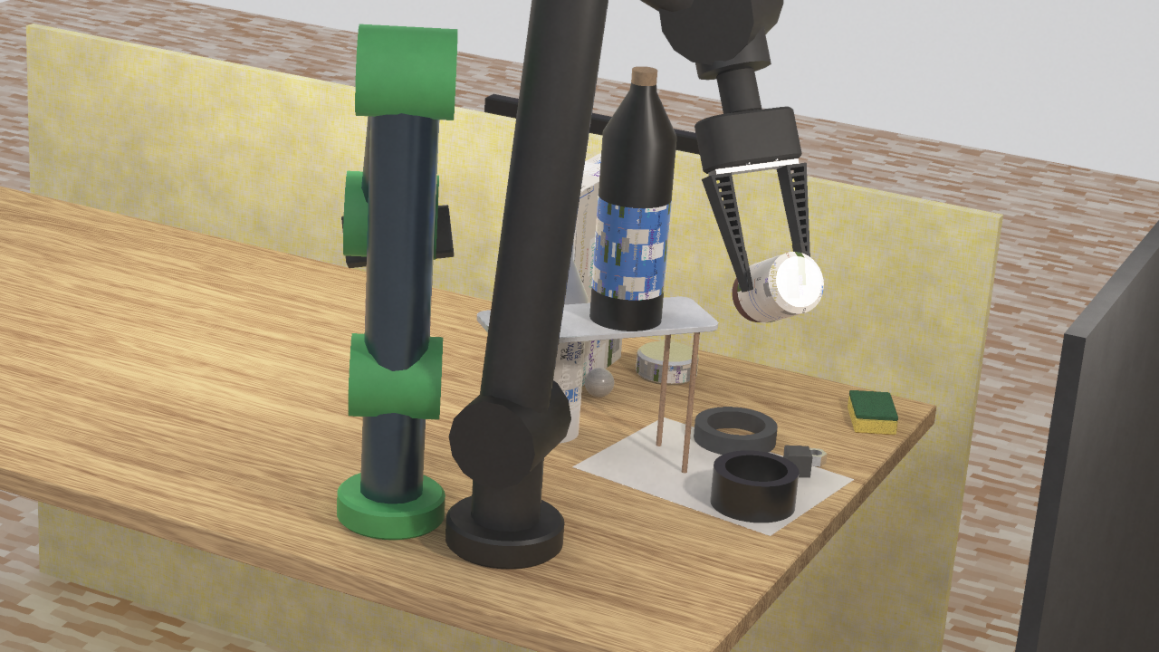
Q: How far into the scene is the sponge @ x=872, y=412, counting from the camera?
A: Approximately 9.5 ft.
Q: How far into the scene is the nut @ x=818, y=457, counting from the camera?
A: Approximately 9.2 ft.
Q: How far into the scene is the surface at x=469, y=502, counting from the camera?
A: Approximately 8.4 ft.
